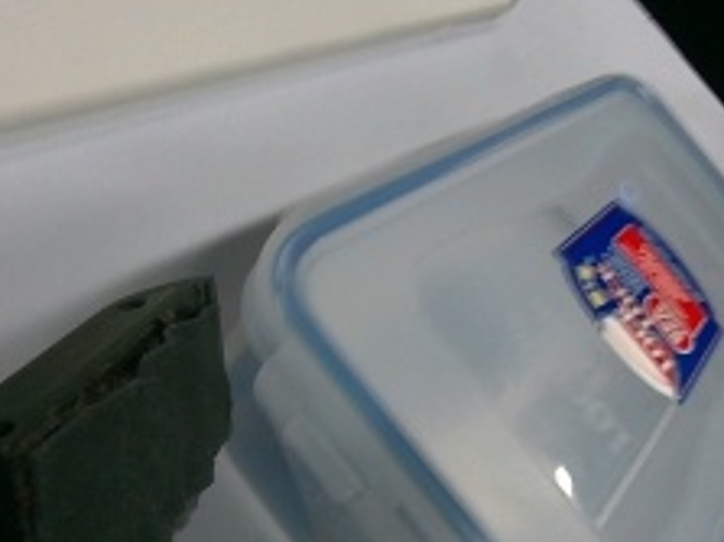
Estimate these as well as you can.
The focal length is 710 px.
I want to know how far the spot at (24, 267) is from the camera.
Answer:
0.189 meters
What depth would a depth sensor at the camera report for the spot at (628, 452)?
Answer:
0.151 meters
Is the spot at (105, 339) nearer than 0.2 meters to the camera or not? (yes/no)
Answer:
Yes
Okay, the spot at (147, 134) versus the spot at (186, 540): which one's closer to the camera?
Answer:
The spot at (186, 540)
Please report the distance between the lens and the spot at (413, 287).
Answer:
0.148 meters
